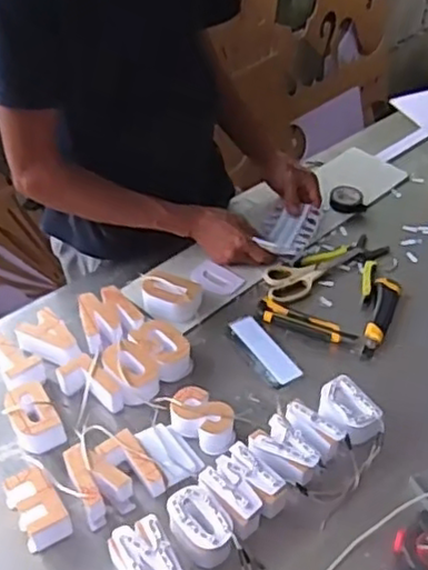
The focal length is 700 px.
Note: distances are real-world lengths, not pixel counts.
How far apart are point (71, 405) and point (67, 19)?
20.30 inches

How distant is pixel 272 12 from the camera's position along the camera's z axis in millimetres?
2218

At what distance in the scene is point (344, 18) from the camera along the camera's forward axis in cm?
252.4

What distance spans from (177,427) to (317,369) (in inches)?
8.75

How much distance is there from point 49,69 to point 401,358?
65.0 centimetres

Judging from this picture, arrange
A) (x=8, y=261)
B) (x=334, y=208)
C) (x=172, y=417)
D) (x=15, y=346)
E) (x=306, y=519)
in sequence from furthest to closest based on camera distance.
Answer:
1. (x=8, y=261)
2. (x=334, y=208)
3. (x=15, y=346)
4. (x=172, y=417)
5. (x=306, y=519)

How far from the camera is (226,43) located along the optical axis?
2.186 m

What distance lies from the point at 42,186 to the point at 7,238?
87.3 centimetres

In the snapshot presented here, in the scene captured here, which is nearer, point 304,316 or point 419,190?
point 304,316

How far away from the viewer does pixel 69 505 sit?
0.846 m

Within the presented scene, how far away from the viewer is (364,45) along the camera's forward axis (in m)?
2.629

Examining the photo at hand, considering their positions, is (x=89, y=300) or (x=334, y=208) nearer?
(x=89, y=300)

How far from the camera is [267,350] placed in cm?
104.1

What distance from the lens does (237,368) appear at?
3.391 feet

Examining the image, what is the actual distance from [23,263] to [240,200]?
791mm

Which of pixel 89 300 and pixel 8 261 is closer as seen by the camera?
pixel 89 300

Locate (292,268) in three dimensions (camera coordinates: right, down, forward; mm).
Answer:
(133, -27, 1169)

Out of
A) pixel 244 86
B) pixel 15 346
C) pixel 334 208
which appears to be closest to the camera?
pixel 15 346

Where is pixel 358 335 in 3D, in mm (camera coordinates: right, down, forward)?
(221, 77, 1050)

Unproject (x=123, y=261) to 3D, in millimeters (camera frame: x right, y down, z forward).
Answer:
(-146, -36, 1164)

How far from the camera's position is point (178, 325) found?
3.489ft

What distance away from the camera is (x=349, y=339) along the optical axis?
3.427 feet

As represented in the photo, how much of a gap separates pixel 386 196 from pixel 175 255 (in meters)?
0.440
